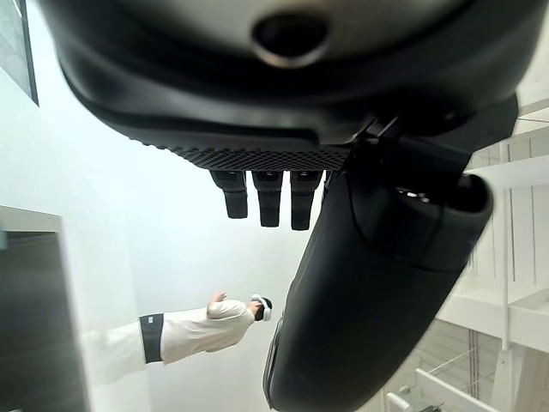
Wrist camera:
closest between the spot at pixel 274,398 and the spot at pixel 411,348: The spot at pixel 411,348
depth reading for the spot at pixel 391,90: 4.9 cm
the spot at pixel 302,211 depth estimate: 18.3 cm
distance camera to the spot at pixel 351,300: 7.2 cm
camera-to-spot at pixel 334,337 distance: 7.9 cm
